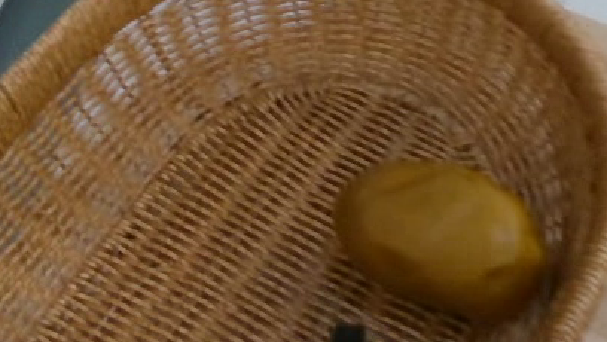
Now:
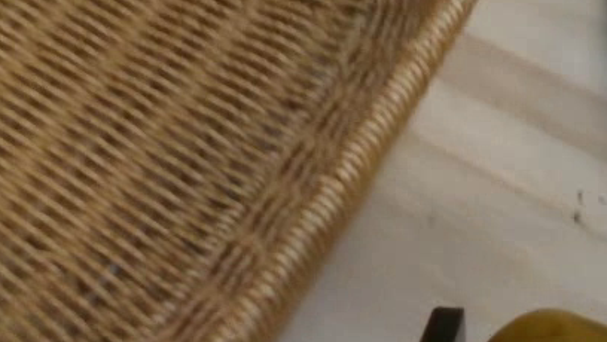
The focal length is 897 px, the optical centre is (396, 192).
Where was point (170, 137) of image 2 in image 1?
out of view
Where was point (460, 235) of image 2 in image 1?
out of view
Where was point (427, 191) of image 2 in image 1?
out of view
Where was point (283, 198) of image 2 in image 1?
out of view
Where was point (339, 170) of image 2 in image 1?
out of view
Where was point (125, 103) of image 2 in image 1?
out of view
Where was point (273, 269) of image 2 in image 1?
out of view
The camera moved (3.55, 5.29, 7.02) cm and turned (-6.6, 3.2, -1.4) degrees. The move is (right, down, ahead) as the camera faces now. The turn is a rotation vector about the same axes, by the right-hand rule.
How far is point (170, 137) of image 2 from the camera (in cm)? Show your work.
In image 1: out of view, so can't triangulate
Depth ≈ 31.2 cm
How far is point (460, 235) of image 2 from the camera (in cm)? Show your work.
In image 1: out of view, so can't triangulate
Depth ≈ 30.5 cm
